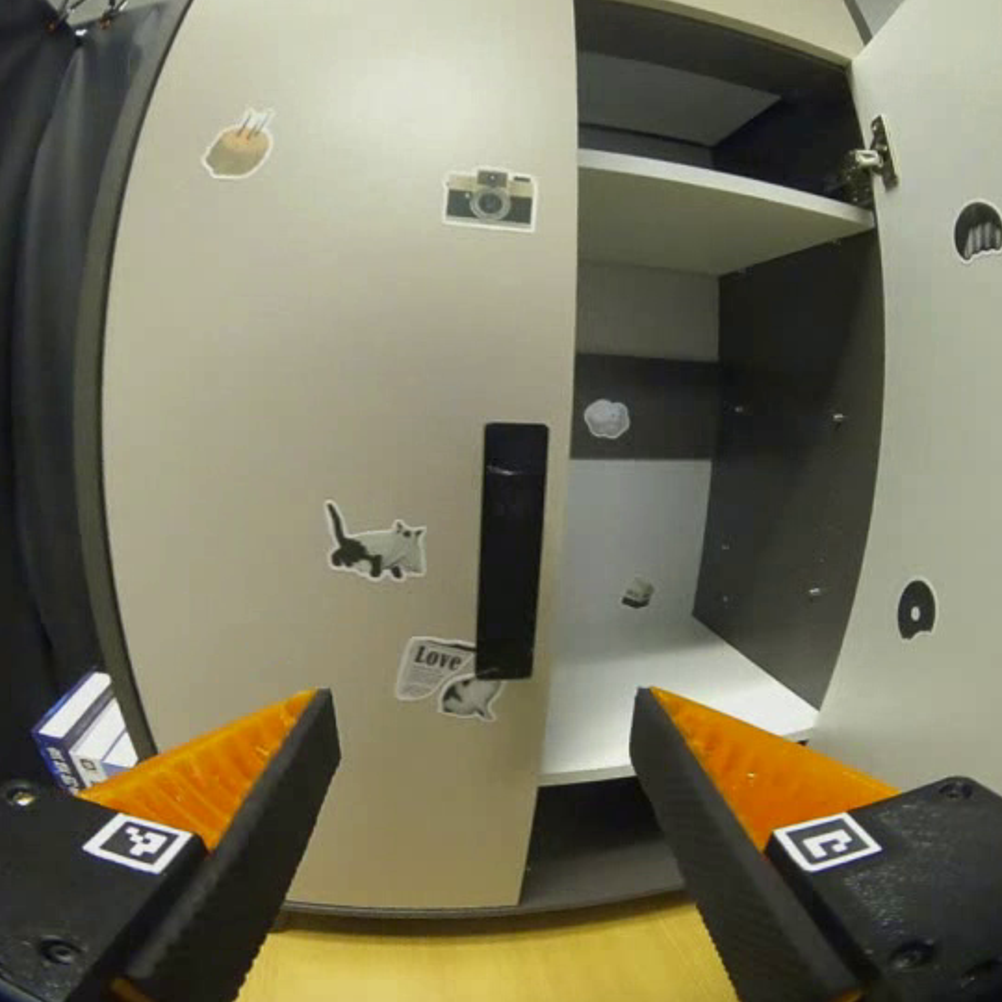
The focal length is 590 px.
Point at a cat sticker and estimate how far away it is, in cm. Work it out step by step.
Location: (383, 553)
Endpoints: (330, 535), (424, 559)
Size in the image = √((424 − 330)² + (559 − 535)²) = 97 px
Physical size ≈ 5.1 cm
Depth = focal length × physical size / size in the image = 590 × 5.1 / 97 = 31.0 cm
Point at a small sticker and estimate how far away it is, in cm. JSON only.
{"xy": [242, 145], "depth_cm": 26.8}
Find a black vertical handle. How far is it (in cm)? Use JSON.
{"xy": [514, 442], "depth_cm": 26.5}
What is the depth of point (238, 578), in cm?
29.1
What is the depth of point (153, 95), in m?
0.26
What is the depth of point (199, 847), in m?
0.06
